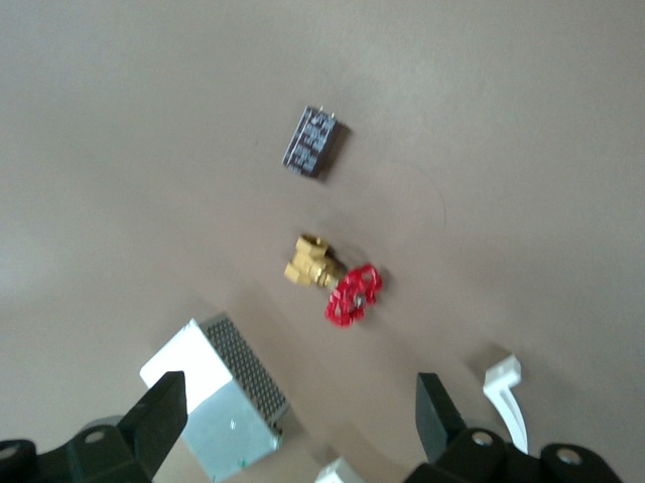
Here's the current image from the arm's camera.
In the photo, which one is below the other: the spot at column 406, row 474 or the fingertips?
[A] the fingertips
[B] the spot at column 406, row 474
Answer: B
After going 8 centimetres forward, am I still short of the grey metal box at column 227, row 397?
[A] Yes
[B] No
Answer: A
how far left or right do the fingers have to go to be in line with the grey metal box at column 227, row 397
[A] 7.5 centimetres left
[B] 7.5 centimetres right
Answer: A
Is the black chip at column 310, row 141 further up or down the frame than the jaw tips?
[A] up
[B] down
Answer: A
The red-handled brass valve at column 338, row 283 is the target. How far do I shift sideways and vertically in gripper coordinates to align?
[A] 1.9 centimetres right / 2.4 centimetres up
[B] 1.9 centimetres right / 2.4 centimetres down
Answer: A
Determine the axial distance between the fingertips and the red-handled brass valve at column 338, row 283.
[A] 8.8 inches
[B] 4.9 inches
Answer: B
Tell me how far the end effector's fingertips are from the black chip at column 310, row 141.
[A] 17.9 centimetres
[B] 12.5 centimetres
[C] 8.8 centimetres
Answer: A
